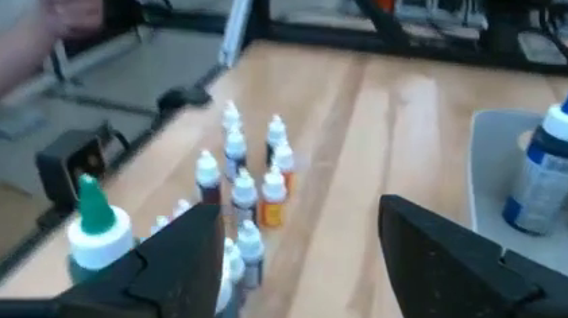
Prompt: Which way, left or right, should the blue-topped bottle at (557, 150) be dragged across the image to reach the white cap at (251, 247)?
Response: left

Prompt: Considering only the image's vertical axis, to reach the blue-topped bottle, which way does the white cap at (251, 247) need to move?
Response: up

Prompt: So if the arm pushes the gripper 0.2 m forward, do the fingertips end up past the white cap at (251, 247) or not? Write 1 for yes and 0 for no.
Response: 1

